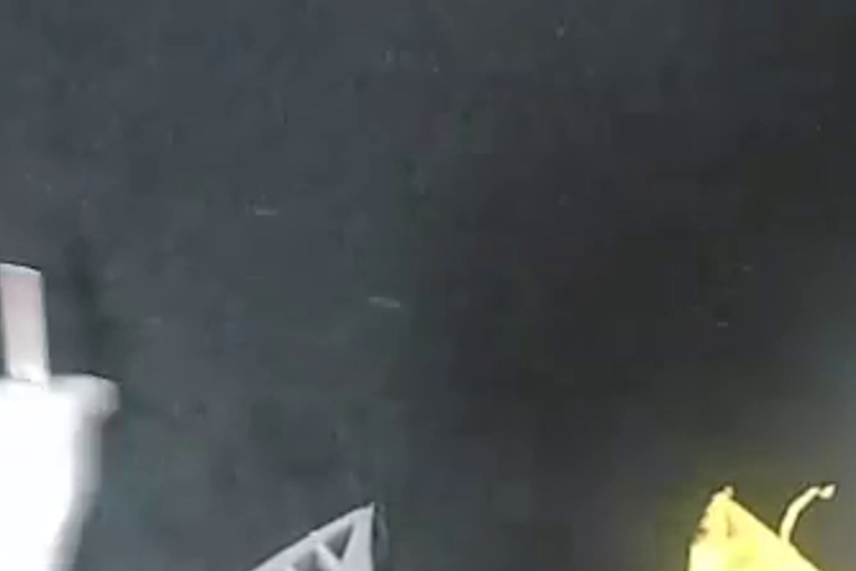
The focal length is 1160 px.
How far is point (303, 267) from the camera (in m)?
0.142
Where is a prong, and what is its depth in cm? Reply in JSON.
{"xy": [16, 282], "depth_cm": 14.2}
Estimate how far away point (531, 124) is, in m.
0.139
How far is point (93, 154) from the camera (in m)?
0.140
